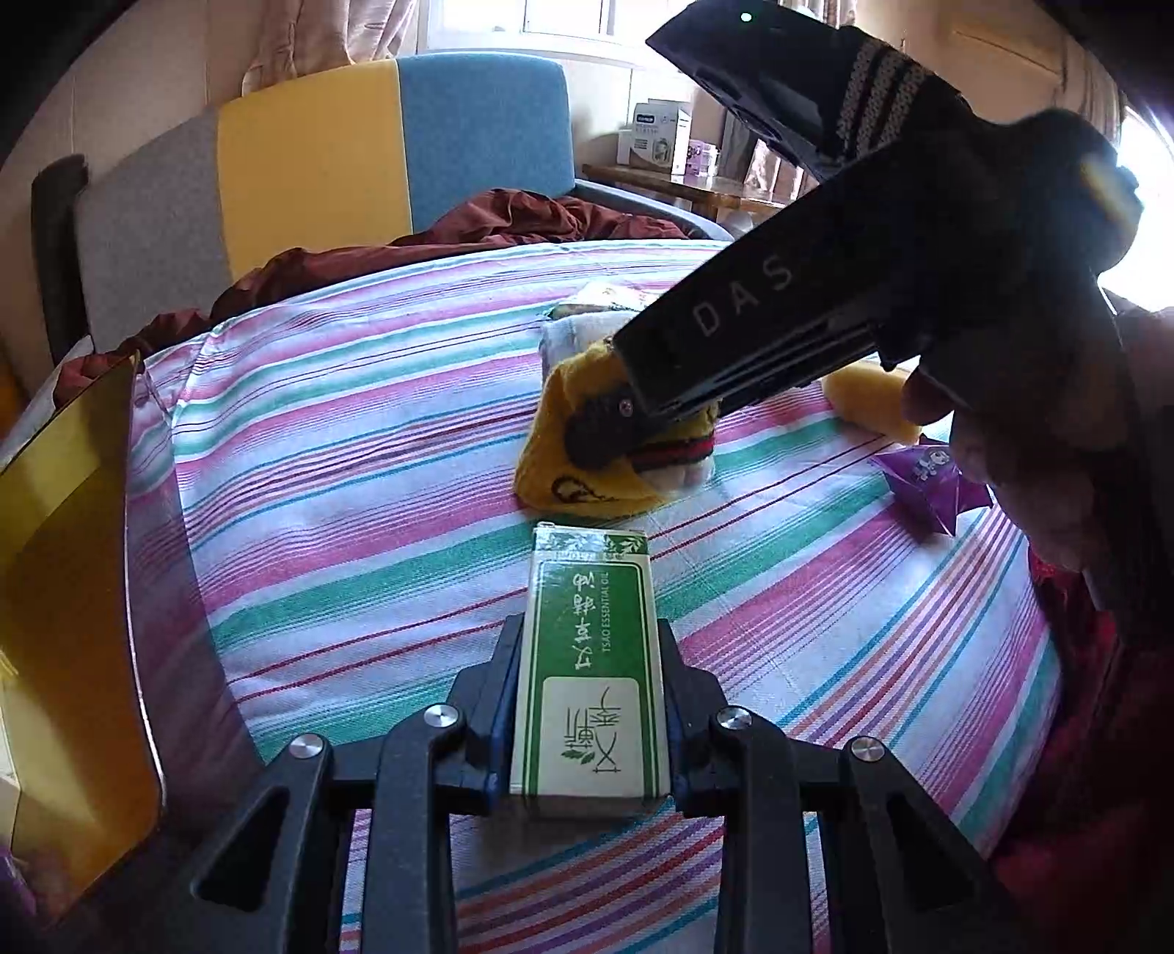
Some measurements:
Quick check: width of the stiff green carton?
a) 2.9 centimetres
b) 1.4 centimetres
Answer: a
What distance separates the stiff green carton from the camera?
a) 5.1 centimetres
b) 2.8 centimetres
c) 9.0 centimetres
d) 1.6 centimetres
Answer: c
